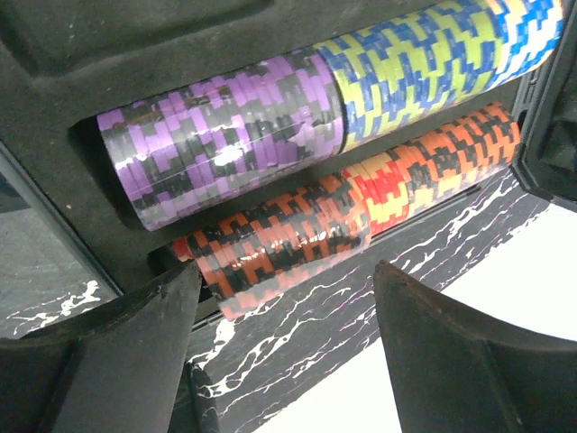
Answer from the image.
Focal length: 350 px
- Checking: how far is point <96, 236> from my camera right now (centimetres)? Tell me briefly.
- The camera is 11.5 centimeters from point <96, 236>.
- How far back from the lens is point <270, 56> (centimetres)? Tell me briefly.
- Roughly 10.5 centimeters.
- Point <309, 41> — depth (centimetres)? Tell me briefly.
- The camera is 10.8 centimeters from point <309, 41>.
- Depth of point <437, 191> from the viewer (centimetres)? Tell me briefly.
- I'd estimate 15.6 centimeters.
- Point <560, 263>: how much farther than point <137, 98> (centimetres)? Tell me briefly.
- 28.7 centimeters behind.
- the depth at point <136, 375> (centimetres)? Tell me briefly.
- 8.7 centimeters or so.
